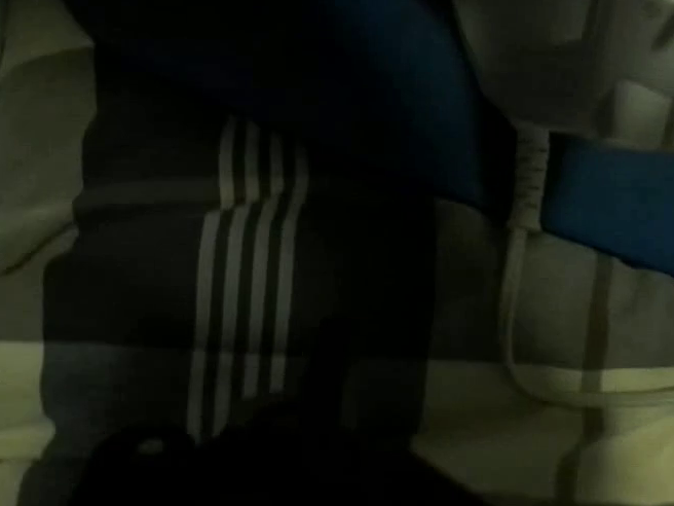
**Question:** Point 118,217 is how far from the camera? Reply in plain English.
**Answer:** That's 32.4 centimetres.

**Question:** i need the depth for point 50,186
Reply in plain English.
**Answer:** It's about 33.5 centimetres away.

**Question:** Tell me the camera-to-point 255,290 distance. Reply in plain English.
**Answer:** Roughly 31.3 centimetres.

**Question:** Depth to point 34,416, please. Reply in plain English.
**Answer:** Roughly 32.4 centimetres.

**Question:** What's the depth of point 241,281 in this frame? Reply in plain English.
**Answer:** Depth: 31.3 centimetres.

